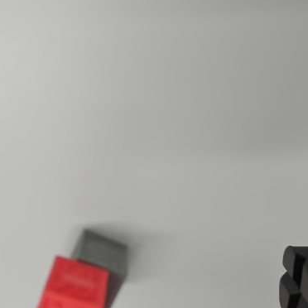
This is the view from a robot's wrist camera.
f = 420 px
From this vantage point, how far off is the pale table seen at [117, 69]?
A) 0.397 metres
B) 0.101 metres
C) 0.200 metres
A)
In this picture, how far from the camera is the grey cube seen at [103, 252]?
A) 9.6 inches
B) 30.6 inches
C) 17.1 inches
C)
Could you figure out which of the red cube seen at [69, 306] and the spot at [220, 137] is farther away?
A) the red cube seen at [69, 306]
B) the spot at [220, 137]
B)
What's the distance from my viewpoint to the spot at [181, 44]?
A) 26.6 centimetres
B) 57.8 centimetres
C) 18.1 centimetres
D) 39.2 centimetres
D)
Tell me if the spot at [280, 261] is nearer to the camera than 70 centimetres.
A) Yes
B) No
A)
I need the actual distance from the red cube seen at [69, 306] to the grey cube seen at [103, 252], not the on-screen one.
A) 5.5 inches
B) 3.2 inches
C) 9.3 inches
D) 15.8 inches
B)
